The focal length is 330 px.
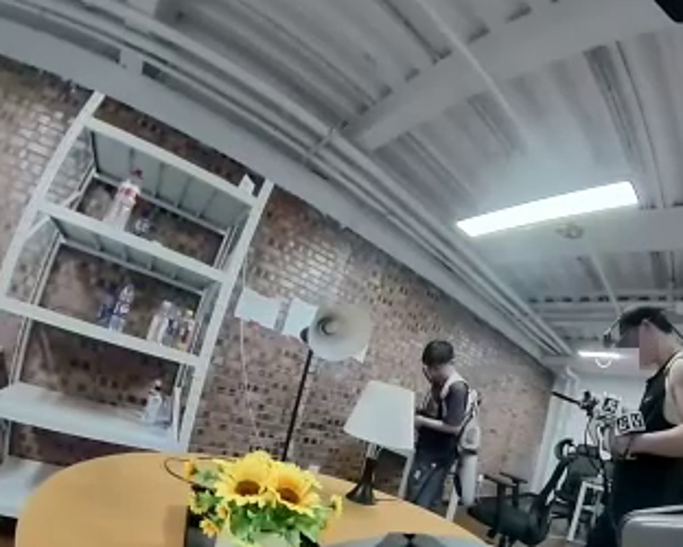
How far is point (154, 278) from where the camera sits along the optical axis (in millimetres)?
1998

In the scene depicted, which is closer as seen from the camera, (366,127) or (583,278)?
(366,127)

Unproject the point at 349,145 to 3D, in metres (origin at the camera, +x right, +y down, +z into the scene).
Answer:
(0.036, -0.863, 2.281)

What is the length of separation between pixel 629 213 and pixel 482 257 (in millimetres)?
1431

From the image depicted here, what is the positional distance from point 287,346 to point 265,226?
0.880m

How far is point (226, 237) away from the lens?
2.240 meters

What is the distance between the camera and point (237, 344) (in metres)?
2.214

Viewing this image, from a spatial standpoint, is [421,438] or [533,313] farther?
[533,313]

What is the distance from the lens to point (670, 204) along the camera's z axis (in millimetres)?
1841

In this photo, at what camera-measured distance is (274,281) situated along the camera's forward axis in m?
2.436

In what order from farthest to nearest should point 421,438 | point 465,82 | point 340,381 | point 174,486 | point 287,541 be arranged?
point 340,381 > point 421,438 > point 465,82 > point 174,486 > point 287,541

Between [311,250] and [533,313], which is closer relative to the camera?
[311,250]

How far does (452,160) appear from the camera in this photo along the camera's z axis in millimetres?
2592

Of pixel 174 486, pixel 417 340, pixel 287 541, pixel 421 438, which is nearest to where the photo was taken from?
pixel 287 541

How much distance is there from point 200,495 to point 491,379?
4112 mm

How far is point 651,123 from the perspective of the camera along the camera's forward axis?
149.2 cm

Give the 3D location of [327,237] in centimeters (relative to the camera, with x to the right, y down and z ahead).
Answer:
(-11.4, -28.9, 273.1)

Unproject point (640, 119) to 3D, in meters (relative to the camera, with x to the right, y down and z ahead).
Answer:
(1.650, -1.048, 1.486)

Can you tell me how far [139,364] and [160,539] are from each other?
1.747 m

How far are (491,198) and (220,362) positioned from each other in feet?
8.276

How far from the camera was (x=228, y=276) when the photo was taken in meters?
1.630

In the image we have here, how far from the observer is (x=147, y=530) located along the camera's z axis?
1.301 feet

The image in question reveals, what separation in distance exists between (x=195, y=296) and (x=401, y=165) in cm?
191.1
